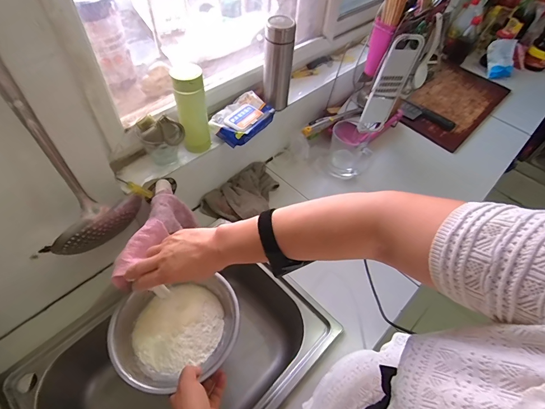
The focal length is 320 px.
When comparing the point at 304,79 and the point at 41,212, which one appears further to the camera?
the point at 304,79

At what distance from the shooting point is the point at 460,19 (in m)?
1.61

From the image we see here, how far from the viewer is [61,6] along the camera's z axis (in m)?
0.46

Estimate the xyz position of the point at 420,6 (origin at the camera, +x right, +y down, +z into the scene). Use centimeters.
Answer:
(38.5, -51.5, 82.3)

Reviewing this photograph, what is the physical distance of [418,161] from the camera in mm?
1106

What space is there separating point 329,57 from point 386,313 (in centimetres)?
82.5

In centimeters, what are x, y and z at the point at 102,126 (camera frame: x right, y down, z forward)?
(-33.0, -15.0, 61.3)

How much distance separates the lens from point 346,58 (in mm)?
1048

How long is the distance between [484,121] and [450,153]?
25.5 cm

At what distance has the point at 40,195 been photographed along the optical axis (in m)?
0.50

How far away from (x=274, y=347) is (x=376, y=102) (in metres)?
0.72

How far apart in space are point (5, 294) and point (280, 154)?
2.408ft

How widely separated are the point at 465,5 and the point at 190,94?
1.62 meters

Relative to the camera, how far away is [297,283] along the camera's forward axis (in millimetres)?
721

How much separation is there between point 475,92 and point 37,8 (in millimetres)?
1594

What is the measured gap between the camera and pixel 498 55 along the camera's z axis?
5.168ft

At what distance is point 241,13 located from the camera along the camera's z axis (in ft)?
3.65

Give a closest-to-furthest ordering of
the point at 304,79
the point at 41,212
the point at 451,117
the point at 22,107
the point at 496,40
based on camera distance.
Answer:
the point at 22,107 → the point at 41,212 → the point at 304,79 → the point at 451,117 → the point at 496,40

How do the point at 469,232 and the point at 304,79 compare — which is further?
the point at 304,79

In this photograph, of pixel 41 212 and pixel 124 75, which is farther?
pixel 124 75

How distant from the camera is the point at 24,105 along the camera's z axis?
0.39 meters

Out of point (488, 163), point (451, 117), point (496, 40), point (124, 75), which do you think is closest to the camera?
point (124, 75)

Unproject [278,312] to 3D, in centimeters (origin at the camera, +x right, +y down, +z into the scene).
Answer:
(1.5, 29.2, 85.9)
